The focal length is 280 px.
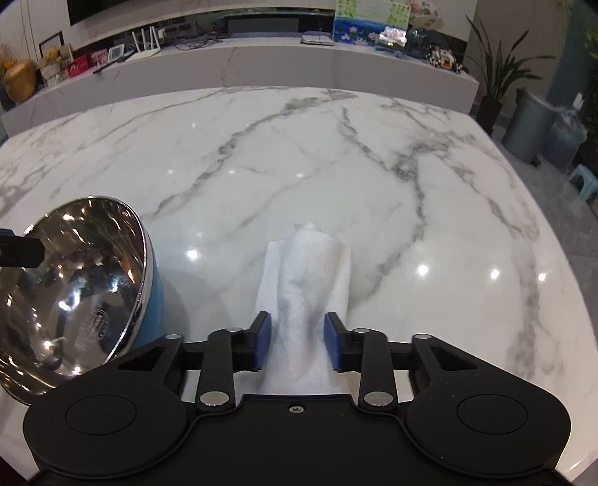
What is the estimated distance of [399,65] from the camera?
1.020 meters

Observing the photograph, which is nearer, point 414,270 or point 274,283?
point 274,283

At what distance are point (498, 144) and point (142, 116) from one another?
5.476 ft

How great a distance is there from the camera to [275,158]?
274 millimetres

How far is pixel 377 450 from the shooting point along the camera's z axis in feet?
0.135

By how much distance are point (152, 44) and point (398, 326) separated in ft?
5.654

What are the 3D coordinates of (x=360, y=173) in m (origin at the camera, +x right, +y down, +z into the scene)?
(0.062, -0.077, 0.265)

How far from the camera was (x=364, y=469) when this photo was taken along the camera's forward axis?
0.120 feet

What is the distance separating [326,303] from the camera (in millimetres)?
161

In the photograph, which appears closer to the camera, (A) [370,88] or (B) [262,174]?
(B) [262,174]

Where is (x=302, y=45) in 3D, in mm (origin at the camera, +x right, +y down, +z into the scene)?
(22, -940, 1021)

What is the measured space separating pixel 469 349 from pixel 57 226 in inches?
11.36

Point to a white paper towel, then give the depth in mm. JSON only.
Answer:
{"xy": [307, 284], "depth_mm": 159}

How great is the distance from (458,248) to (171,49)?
153.9cm

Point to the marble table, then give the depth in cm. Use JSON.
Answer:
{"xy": [374, 180], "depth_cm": 26.1}

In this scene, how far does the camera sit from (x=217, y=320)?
0.170 meters

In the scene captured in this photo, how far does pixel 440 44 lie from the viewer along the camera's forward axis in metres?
1.020

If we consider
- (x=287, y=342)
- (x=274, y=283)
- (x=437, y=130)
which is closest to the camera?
(x=287, y=342)

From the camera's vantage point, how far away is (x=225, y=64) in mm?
1070
